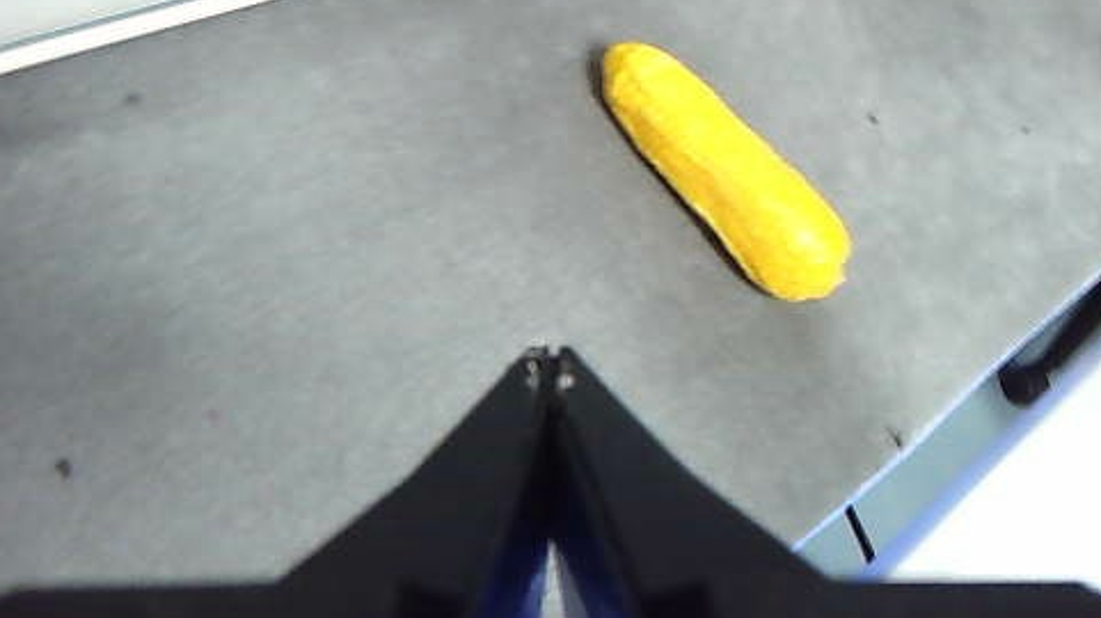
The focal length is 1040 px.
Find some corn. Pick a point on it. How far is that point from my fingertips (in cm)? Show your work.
Where the fingertips would meet: at (556, 422), depth ≈ 12.3 cm
Corn: at (777, 227), depth ≈ 41.5 cm
Ahead = object depth - fingertip depth = 41.5 - 12.3 = 29.2 cm
Right of the fingertips ≈ 9.0 cm
Down from the fingertips ≈ -0.8 cm
Straight-line distance = √(ahead² + right² + down²) = √(29.2² + 9.0² + (-0.8)²) = 30.6 cm
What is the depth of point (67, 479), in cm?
29.9
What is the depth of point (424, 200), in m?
0.389
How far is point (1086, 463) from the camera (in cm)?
48.8
